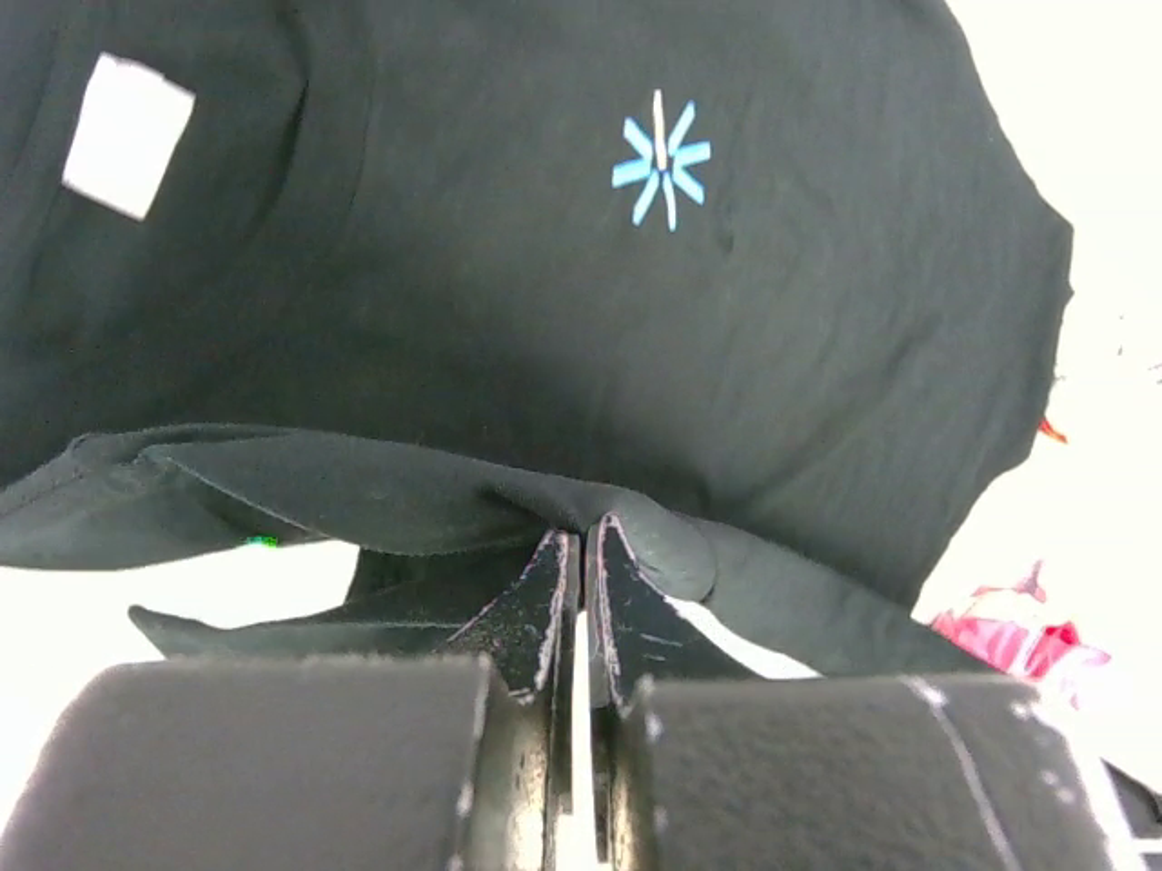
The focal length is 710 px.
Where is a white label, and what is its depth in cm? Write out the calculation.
Pixel: (135, 113)
Endpoints: (96, 200), (151, 72)
Apparent span = sqrt((151 - 96)**2 + (200 - 72)**2) = 139 px
Physical span ~ 4.0 cm
Depth = focal length * physical span / apparent span = 710 * 4.0 / 139 = 20.4 cm
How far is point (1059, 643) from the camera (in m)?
0.74
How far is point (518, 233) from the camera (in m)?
0.29
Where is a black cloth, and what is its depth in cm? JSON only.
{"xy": [389, 249], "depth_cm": 26.2}
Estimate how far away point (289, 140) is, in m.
0.23
